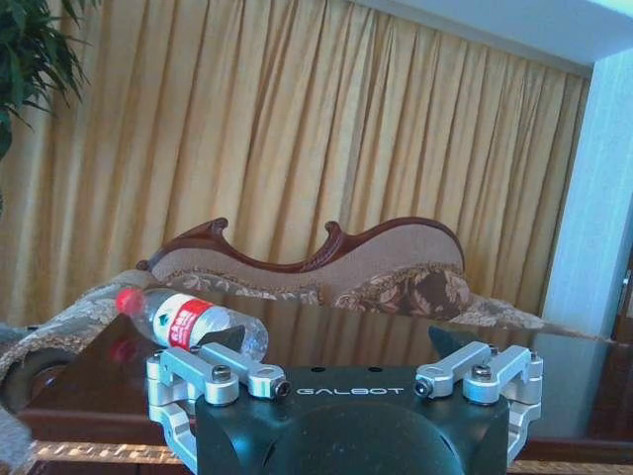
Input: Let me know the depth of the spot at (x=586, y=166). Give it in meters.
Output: 2.393
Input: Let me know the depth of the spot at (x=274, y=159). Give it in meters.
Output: 2.446
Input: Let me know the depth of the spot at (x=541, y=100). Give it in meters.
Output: 2.875
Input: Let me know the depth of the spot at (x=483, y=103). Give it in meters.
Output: 2.761
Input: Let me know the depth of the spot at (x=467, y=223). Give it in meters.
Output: 2.830
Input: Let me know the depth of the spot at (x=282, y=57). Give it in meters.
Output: 2.401
